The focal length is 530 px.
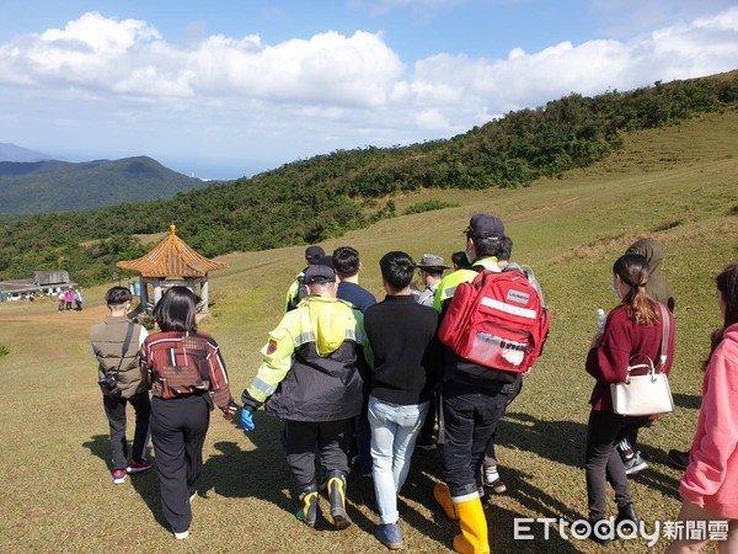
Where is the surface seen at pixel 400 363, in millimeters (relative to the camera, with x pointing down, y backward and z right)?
(588, -3574, 213)

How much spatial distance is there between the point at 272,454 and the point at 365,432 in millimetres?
1241

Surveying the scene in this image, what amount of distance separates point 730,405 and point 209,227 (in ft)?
175

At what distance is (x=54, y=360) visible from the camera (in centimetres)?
1391

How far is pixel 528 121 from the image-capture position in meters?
44.8

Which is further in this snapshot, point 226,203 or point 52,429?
point 226,203

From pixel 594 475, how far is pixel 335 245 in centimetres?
2693

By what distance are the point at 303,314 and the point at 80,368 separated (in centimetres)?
1057

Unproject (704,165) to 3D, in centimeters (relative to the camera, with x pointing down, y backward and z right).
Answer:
(-582, -2755, 1752)

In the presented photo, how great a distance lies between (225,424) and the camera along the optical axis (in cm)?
633

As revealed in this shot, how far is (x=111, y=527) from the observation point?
4047 millimetres

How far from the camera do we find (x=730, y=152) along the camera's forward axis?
29.7 m

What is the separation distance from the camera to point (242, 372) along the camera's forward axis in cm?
1014

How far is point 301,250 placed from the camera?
100 feet

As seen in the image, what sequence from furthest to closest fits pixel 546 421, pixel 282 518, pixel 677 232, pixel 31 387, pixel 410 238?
pixel 410 238
pixel 677 232
pixel 31 387
pixel 546 421
pixel 282 518

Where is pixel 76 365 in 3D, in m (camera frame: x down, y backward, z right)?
(2.15, -12.86, -7.13)

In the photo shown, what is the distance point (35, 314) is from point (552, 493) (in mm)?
27634

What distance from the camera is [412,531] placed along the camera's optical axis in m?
3.88

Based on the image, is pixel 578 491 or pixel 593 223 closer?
pixel 578 491

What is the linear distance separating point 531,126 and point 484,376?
44.3 m

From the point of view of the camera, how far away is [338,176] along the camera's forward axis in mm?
53094

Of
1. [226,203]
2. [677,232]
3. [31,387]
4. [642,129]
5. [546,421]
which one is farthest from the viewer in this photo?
[226,203]

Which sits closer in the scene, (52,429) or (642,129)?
(52,429)
